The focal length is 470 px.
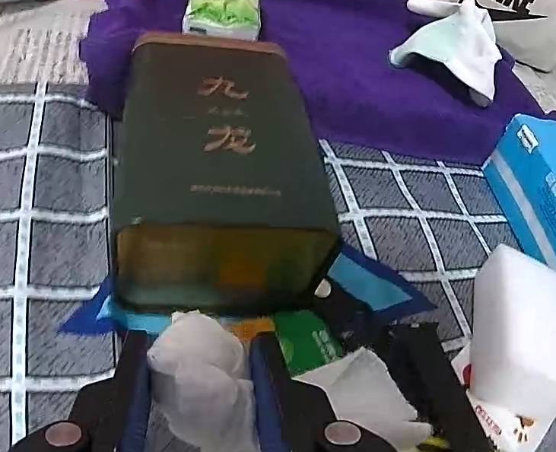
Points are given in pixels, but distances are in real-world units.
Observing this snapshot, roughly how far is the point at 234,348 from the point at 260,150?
80mm

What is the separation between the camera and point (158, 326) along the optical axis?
0.182 meters

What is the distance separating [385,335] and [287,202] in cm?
8.8

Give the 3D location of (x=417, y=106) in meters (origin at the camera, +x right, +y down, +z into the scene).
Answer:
(0.088, -0.072, 0.273)

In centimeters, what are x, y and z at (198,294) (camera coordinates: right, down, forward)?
(-3.1, 2.7, 18.0)

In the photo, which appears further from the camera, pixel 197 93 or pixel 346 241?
pixel 346 241

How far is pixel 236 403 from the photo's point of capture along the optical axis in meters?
0.108

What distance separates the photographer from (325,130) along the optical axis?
10.83 inches

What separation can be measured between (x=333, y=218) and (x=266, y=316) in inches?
2.19

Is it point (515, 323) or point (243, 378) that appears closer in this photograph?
point (243, 378)

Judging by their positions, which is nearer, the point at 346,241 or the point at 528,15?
the point at 346,241

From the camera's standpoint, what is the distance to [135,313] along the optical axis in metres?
0.182

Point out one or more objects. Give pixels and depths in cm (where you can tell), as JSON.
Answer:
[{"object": "dark green tin", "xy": [216, 170], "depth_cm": 15.9}, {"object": "purple towel", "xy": [322, 64], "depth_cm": 34.0}, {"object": "white mesh pouch", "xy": [208, 383]}]

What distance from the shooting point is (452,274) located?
24.6 centimetres

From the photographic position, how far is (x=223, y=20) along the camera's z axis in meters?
0.305

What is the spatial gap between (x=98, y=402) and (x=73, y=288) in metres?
0.105

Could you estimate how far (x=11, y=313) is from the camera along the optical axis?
16.1 centimetres

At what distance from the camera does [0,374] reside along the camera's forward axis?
0.146m
